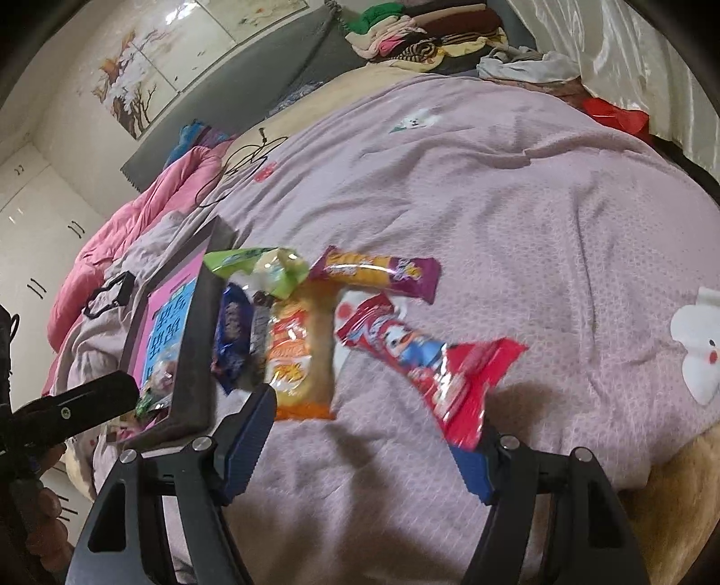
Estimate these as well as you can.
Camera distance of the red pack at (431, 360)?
8.8 cm.
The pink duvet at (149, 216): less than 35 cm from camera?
No.
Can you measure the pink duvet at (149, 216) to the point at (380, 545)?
108.5 cm.
